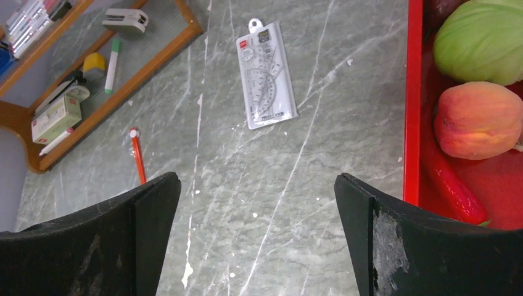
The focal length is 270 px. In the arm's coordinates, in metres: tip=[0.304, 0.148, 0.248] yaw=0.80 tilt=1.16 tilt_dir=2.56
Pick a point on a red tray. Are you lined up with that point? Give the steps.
Red tray: at (493, 175)
Where the gripper would land if lowered vertically: (330, 201)
Offset right in the image ≈ 0.184 m
Offset up in the image ≈ 0.025 m
Image right, in the arm's axes = (cos(yaw), sin(yaw)) = (cos(0.80), sin(0.80)) = (0.697, 0.717)
Image up, in the arm's axes = (-sin(yaw), cos(yaw)) = (-0.717, 0.697)
Move = offset right × image right + offset up × image up = 0.184 × (0.697, 0.717) + 0.025 × (-0.717, 0.697) = (0.110, 0.149) m
New position = tip + move = (0.304, 0.148) + (0.110, 0.149) = (0.414, 0.297) m
Length of the move = √(0.110² + 0.149²) = 0.185 m
Lined up (within 0.02 m)? 0.185 ≥ 0.02, so no
